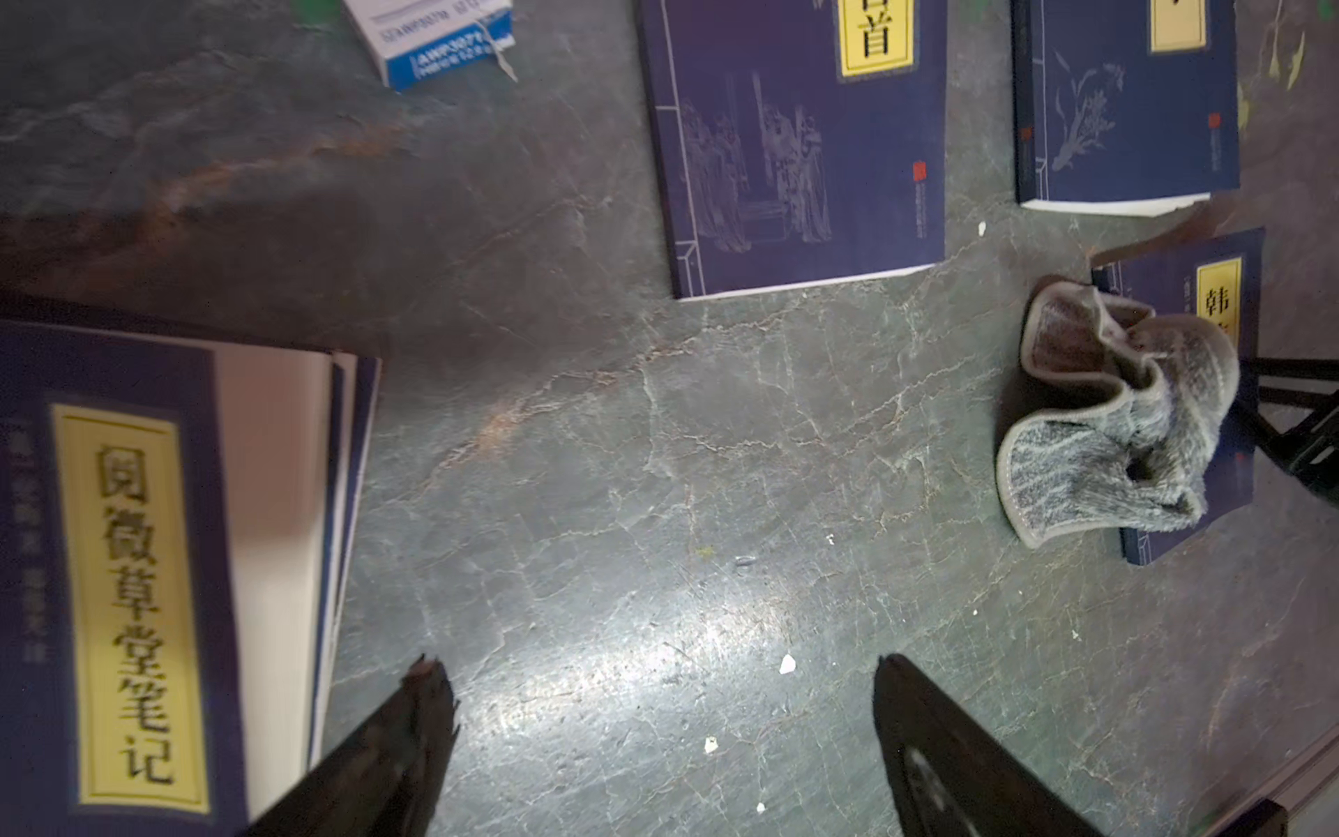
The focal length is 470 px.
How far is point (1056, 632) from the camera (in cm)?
29.3
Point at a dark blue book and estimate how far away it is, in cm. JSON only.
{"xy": [1201, 277], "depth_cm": 29.8}
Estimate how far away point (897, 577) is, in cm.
24.6
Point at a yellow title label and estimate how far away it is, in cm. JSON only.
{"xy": [867, 56], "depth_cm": 20.3}
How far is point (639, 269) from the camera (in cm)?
19.4
